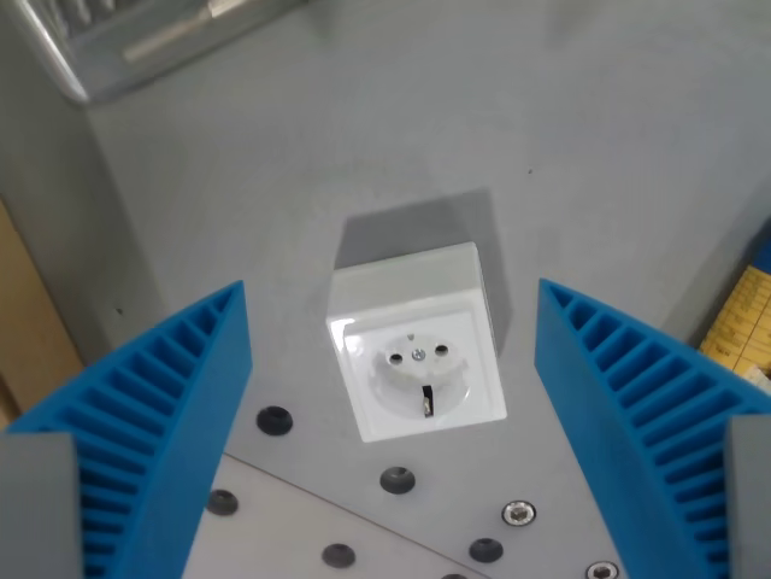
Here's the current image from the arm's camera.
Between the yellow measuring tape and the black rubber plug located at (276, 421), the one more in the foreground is the yellow measuring tape.
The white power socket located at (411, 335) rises 2.0 inches from the work surface.
